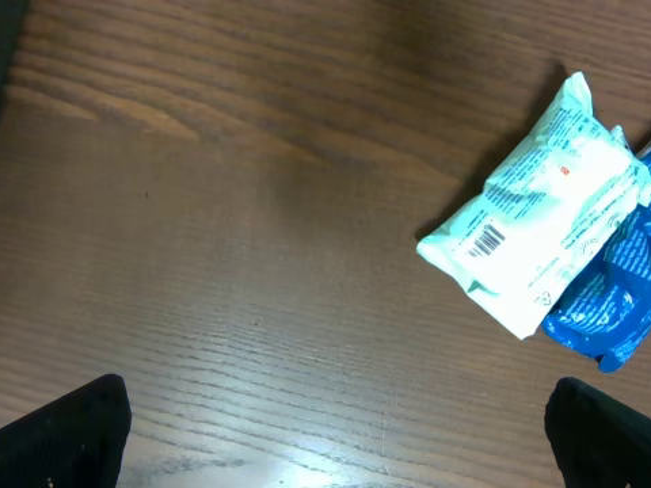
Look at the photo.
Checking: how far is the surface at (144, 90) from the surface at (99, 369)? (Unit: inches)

6.5 in

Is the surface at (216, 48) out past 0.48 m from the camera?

No

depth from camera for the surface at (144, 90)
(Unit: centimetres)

26.0 cm

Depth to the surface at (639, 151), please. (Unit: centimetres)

26.7 cm

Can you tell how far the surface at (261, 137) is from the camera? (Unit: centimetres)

26.2 cm

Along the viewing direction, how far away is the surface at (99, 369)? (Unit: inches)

10.2 in

